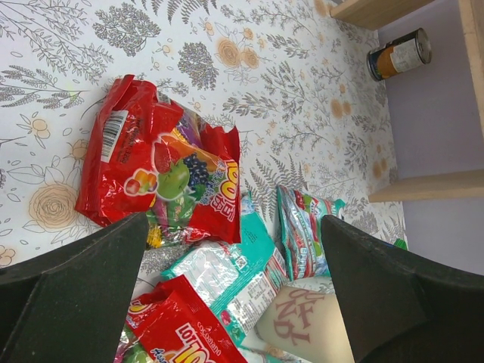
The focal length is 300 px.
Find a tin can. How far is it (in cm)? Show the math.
Pixel: (409, 52)
Edge pixels: (393, 41), (404, 71)
Apparent span = sqrt((404 - 393)**2 + (71 - 41)**2) = 32 px
Actual span ~ 6.9 cm
Depth = focal length * actual span / apparent span = 300 * 6.9 / 32 = 64.7 cm
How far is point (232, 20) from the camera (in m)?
0.42
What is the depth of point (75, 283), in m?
0.08
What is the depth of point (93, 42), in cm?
29.0
